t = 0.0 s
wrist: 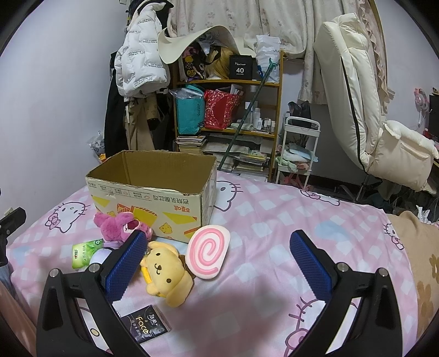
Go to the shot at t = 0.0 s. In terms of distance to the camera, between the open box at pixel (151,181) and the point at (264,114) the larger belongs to the point at (264,114).
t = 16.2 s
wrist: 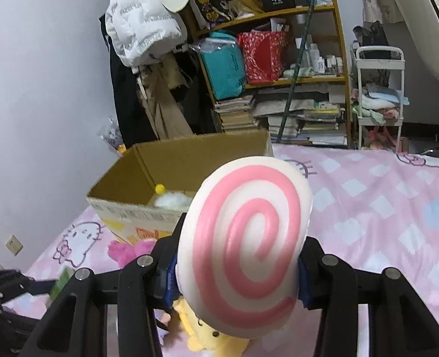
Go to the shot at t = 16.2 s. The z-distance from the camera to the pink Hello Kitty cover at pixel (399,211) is twenty-three centimetres.
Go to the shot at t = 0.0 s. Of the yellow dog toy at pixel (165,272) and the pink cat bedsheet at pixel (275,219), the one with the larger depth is the pink cat bedsheet.
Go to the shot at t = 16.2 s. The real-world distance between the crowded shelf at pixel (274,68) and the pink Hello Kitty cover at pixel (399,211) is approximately eighty-five centimetres.
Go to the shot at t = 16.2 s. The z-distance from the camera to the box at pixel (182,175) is thirty-eight centimetres.
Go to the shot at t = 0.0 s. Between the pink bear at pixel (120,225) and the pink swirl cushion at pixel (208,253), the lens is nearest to the pink swirl cushion.
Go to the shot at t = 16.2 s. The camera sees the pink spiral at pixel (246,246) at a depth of eight centimetres.
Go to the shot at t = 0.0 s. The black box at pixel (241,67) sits eighty-four centimetres from the camera.
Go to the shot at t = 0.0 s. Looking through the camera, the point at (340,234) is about thirty centimetres away.
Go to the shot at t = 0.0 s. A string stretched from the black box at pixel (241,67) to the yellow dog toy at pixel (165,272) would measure one hundred five centimetres.
